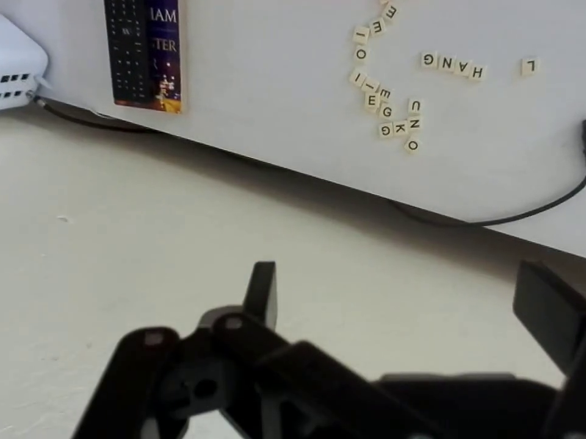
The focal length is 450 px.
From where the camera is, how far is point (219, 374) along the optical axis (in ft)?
0.376

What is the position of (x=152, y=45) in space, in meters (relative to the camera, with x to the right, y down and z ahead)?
(-0.195, -0.244, 0.640)

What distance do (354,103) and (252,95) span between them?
0.143m

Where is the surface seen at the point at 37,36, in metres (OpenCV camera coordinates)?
(-0.387, -0.278, 0.704)

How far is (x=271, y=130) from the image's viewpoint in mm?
639

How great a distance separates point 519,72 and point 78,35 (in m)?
0.616

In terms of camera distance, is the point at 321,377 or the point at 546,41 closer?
the point at 321,377

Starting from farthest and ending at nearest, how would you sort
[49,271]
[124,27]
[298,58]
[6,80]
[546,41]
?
[6,80]
[124,27]
[298,58]
[546,41]
[49,271]

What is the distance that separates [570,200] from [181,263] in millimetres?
492

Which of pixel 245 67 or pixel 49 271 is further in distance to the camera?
pixel 245 67

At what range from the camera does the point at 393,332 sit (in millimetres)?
466

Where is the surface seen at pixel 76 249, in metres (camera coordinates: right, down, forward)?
(-0.231, 0.032, 0.492)

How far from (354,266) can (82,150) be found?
42.9 cm

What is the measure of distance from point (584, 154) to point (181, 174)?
21.18 inches

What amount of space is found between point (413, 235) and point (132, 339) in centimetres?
56.4

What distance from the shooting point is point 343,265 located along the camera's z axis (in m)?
0.548

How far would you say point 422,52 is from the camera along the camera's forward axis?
54.7 cm

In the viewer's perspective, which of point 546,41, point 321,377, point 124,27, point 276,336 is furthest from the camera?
point 124,27

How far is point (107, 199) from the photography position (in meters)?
0.578

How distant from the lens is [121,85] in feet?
2.205

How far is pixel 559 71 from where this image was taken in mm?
515

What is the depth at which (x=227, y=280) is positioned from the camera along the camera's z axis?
19.31 inches
